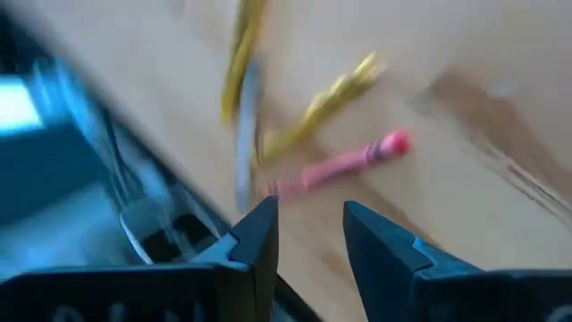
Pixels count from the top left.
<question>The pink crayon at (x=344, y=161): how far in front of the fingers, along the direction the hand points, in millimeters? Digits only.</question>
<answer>30</answer>
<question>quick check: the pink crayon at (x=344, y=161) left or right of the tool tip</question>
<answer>right</answer>
